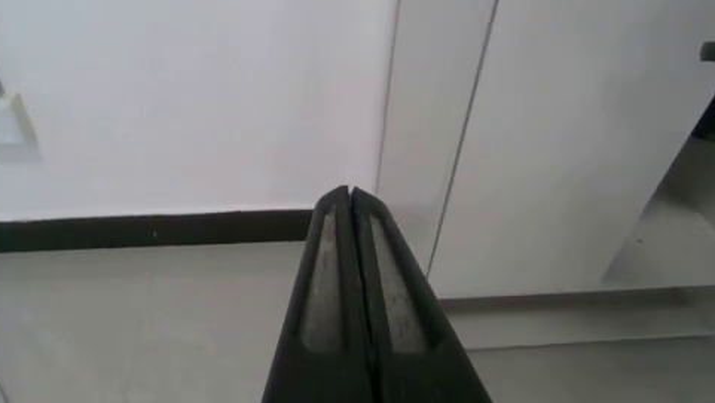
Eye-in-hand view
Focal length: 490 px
(1) In this picture, how far from the camera is the cabinet at pixel (550, 100), in mm?
Solution: About 551 mm
(2) In this picture, how far from the camera is pixel (507, 75), in mm?
Solution: About 519 mm
(3) In this picture, how far from the camera is pixel (202, 379), in mm?
Solution: About 752 mm
(4) In this picture, how far from the camera is pixel (177, 174), in mm?
Solution: About 850 mm
